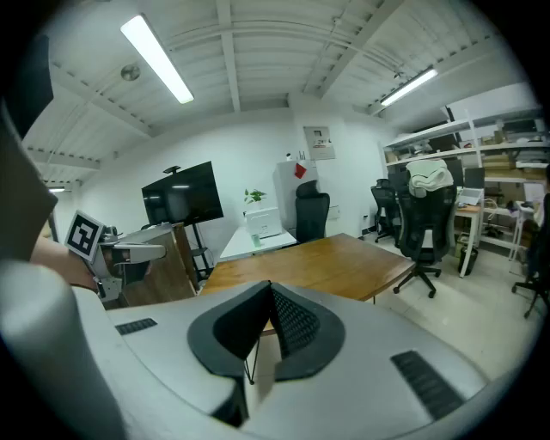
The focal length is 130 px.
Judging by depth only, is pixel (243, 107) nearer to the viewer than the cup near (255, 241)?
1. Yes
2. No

2

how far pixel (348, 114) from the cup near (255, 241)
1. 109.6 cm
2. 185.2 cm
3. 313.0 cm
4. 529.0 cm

3

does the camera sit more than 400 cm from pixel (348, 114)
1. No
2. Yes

1

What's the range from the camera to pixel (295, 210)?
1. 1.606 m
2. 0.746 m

1

